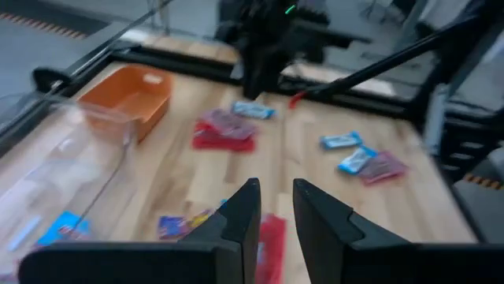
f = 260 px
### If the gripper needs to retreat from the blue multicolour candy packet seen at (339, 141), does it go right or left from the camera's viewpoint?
left

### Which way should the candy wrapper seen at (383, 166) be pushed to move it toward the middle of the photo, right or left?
left

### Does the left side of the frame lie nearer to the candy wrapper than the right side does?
no

